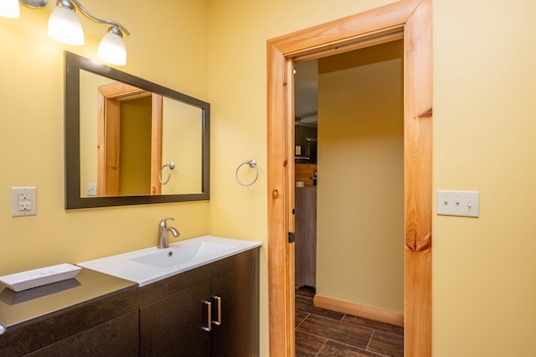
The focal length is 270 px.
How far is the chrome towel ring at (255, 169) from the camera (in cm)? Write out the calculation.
Edge pixels: (248, 159), (248, 187)
Actual size ≈ 17.5 cm
Apparent size = 187 - 159 = 28 px
Depth = focal length · actual size / apparent size = 270 · 17.5 / 28 = 168.8 cm
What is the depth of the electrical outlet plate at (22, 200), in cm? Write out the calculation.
Edge pixels: (23, 186), (23, 216)
Actual size ≈ 11.8 cm
Apparent size = 216 - 186 = 30 px
Depth = focal length · actual size / apparent size = 270 · 11.8 / 30 = 106.2 cm
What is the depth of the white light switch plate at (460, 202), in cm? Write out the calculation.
Edge pixels: (436, 203), (479, 204)
Actual size ≈ 18.7 cm
Apparent size = √((479 - 436)² + (204 - 203)²) = 43 px
Depth = focal length · actual size / apparent size = 270 · 18.7 / 43 = 117.4 cm
